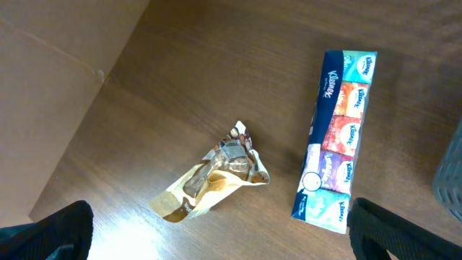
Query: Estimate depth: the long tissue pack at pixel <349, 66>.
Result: 35.0 cm
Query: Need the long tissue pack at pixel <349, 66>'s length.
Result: 26.4 cm
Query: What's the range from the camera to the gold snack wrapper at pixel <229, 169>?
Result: 38.0 cm
